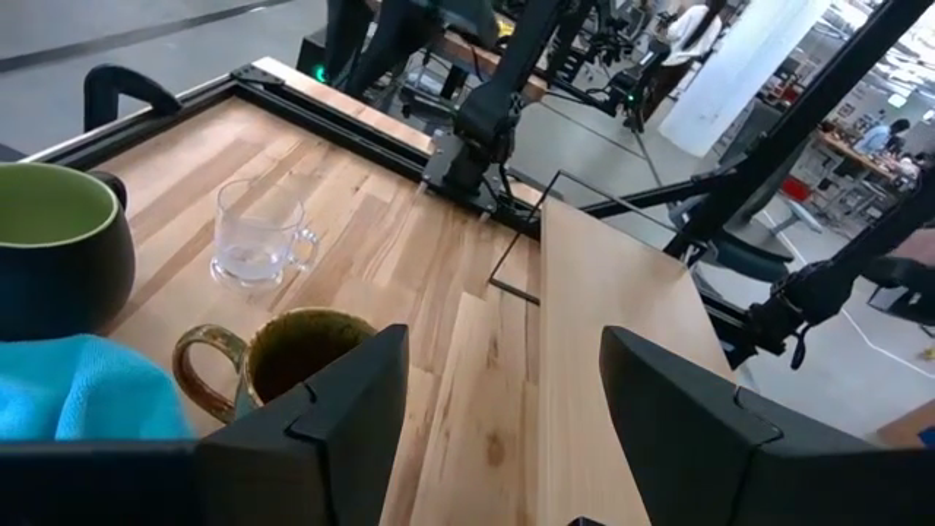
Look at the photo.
**What horizontal direction, left or right, takes the cloth @ column 85, row 392 to the brown mug in this picture?
A) right
B) left**
A) right

**In the photo, which way is toward the cloth @ column 85, row 392 for the gripper, vertically speaking?
A) up
B) down**
B) down

